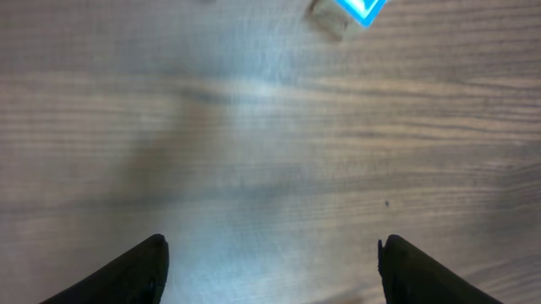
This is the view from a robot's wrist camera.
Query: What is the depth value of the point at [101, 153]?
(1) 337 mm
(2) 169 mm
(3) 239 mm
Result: 2
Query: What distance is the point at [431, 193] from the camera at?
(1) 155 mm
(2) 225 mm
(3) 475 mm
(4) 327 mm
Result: 2
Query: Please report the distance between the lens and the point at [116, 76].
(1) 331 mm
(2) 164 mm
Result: 2
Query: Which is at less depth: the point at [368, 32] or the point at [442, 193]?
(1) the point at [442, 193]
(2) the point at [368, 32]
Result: 2
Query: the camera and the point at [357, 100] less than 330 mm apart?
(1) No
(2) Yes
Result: 2
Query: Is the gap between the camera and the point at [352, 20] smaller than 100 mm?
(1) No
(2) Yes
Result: 1
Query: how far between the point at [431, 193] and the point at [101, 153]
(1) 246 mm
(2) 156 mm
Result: 1
